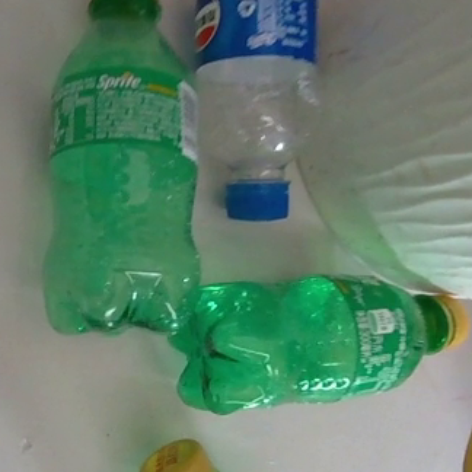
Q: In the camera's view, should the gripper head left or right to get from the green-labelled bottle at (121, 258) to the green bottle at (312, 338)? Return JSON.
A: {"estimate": "right"}
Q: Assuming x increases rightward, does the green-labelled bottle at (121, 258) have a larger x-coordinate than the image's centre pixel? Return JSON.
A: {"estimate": "no"}
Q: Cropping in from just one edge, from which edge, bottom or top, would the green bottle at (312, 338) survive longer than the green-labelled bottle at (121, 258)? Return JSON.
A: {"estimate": "top"}
